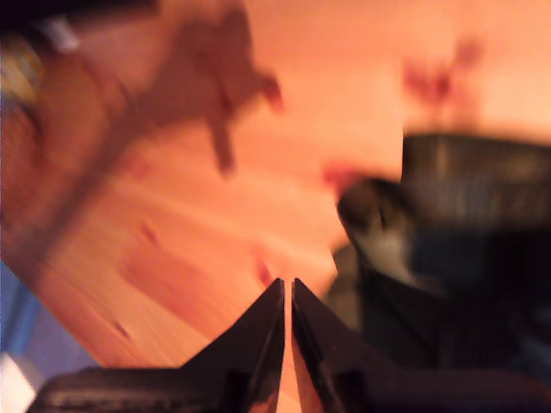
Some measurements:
Find the distance between the underwear seen at [456, 259] and the camera. Round it.
9 inches

between the surface at [524, 265] and the surface at [376, 104] which is further from camera
the surface at [376, 104]

Camera distance of the surface at [247, 87]? Round it.
14 inches

